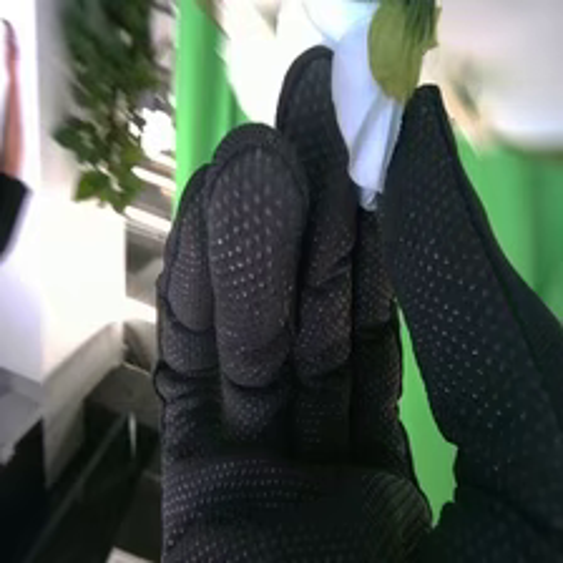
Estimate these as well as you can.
How far is the leafy plant located at (111, 81) from me, looking through this camera? Answer: Approximately 2.40 metres
Which of the spot at pixel (187, 33) or the spot at pixel (89, 54) is the shorter distance from the camera? Answer: The spot at pixel (187, 33)
distance the leafy plant located at (111, 81) and the spot at pixel (41, 240) Answer: Approximately 0.92 metres
